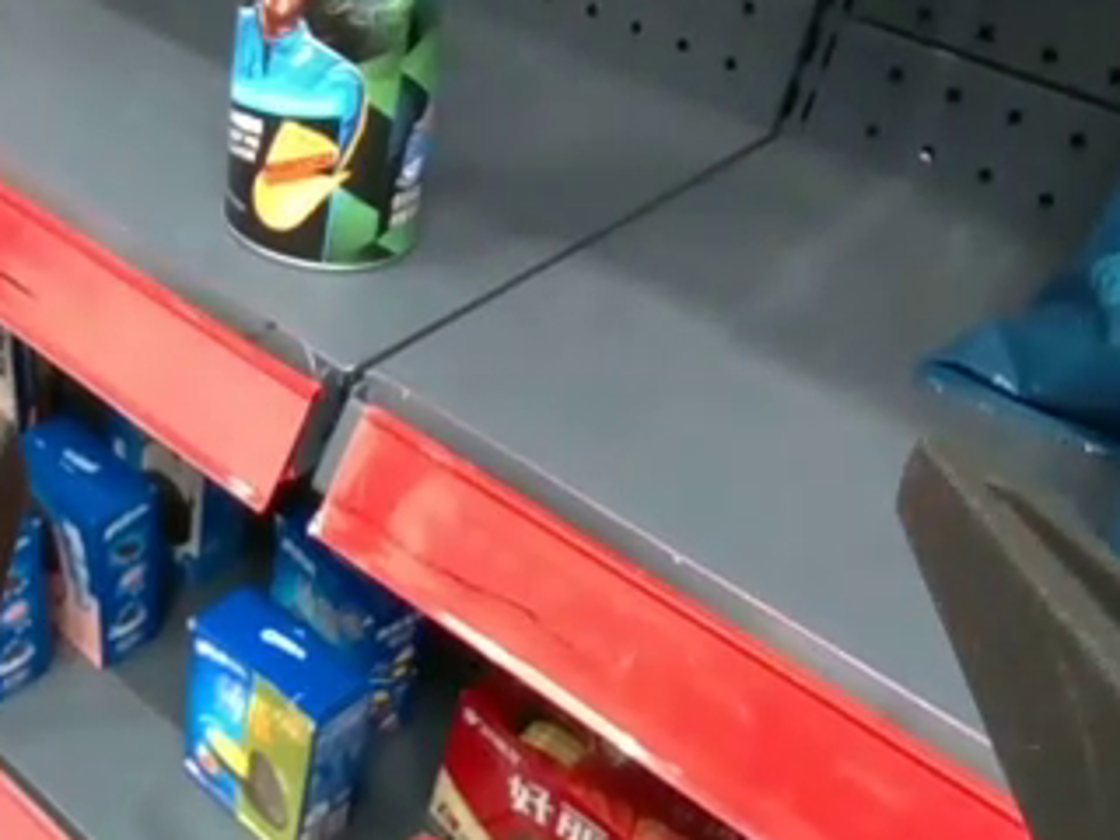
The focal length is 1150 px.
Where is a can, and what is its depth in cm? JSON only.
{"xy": [323, 64], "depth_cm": 32.8}
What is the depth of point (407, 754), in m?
0.701
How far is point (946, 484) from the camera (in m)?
0.116
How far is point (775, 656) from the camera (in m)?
0.272
